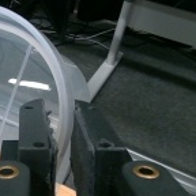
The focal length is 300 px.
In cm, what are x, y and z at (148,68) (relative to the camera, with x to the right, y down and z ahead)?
(26.5, -15.9, 171.2)

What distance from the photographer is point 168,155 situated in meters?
1.293

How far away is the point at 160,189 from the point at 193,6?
1.660m

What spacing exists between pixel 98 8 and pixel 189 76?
66.9 cm

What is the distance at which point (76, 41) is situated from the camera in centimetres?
177.5

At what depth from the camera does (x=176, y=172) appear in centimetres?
123.7

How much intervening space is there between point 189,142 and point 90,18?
99.1cm

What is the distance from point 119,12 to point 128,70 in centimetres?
42.3

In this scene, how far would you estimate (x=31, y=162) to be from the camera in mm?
81

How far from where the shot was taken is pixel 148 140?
4.353ft

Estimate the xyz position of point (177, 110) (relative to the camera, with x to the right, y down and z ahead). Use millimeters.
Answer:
(361, 62, 1505)

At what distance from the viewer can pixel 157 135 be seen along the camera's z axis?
53.51 inches

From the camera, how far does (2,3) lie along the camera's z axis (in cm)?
157.5

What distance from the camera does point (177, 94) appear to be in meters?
1.596

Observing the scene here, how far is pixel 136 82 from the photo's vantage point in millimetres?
1605

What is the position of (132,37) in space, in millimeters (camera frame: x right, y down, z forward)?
(201, -373, 1919)

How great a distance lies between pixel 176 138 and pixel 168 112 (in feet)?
0.505

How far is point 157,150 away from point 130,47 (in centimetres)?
75.0
